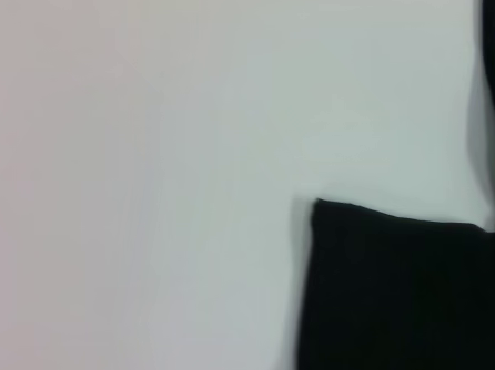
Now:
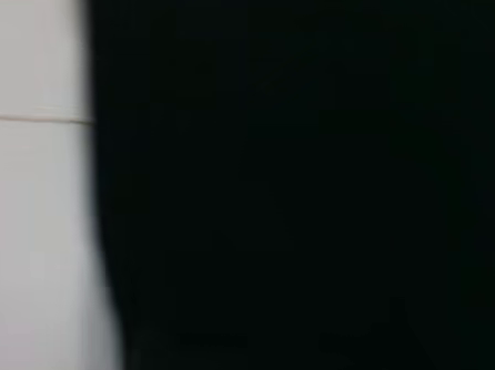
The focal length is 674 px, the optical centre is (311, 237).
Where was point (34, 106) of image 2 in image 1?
out of view
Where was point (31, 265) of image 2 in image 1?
[426, 41]
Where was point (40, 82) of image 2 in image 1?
out of view
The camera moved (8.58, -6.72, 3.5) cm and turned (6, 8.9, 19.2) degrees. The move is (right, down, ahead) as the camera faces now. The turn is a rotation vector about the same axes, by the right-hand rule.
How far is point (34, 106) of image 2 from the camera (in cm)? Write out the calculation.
Match in image 1: out of view, so can't triangulate
Depth by eye ≈ 30.2 cm
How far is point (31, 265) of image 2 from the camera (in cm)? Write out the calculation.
Match in image 1: (426, 41)
Lens distortion: small
With the camera's turn undone = (426, 41) rotated by (-6, -8.9, -19.2) degrees = (264, 107)
Shift in x = 264 - 31 = 233 px
Pixels from centre = 264 - 311 = -47 px
Depth = (focal length × move right - pixels from centre × move ahead) / shift = (674 × 8.58 - (-47) × 3.5) / 233 = (5782.92 - (-164.5)) / 233 = 5947.42 / 233 = 25.5 cm
